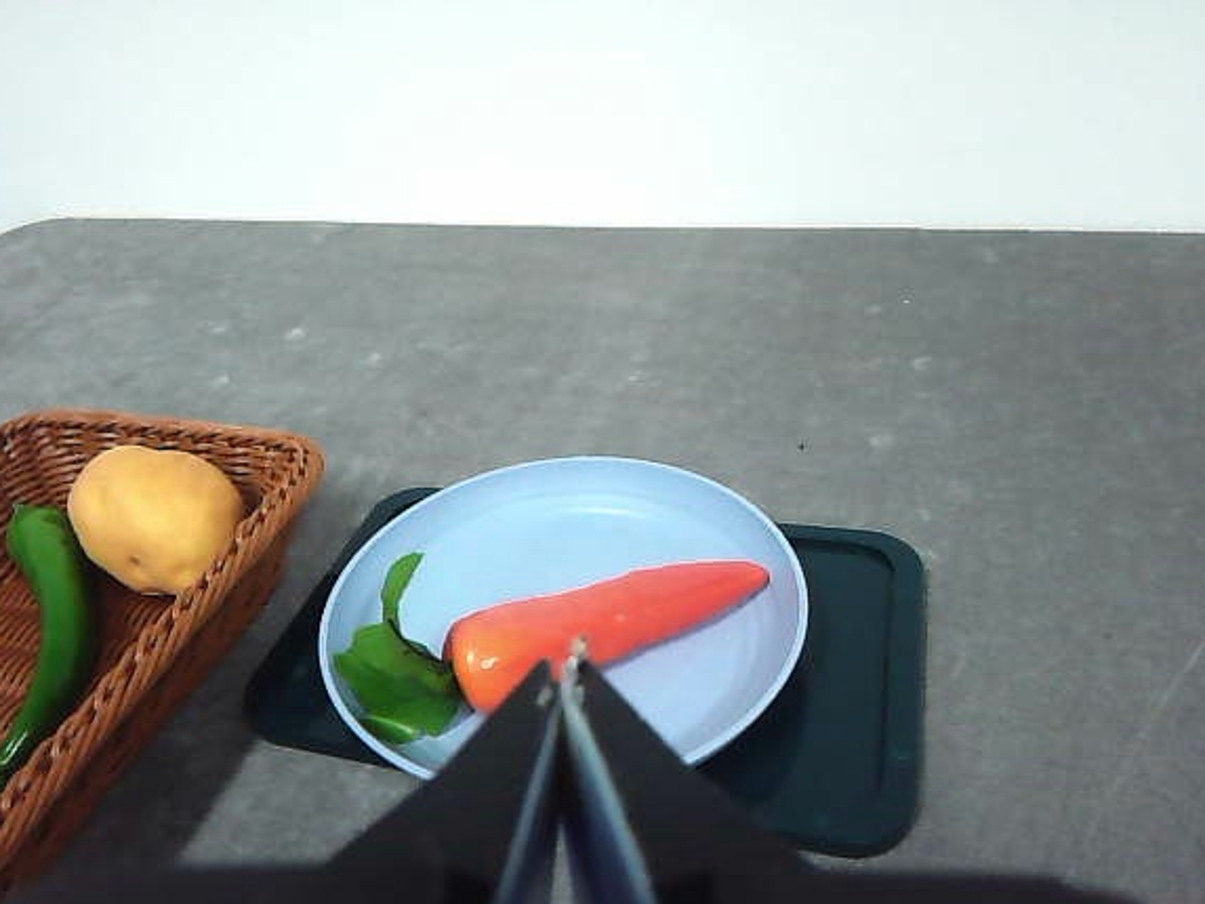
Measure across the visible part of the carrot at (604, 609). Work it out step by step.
Real size: about 3.0 cm
Opposite edges: (595, 584), (623, 656)
Size in pixels = sqrt((623 - 595)^2 + (656 - 584)^2) = 77 px
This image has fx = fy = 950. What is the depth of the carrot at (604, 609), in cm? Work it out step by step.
Distance from the camera = focal length * real size / size in pixels = 950 * 3.0 / 77 = 37.0 cm
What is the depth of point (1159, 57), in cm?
58.0
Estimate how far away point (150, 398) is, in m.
0.628
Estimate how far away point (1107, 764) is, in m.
0.331
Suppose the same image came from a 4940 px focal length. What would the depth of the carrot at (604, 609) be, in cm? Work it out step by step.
Distance from the camera = focal length * real size / size in pixels = 4940 * 3.0 / 77 = 192.5 cm
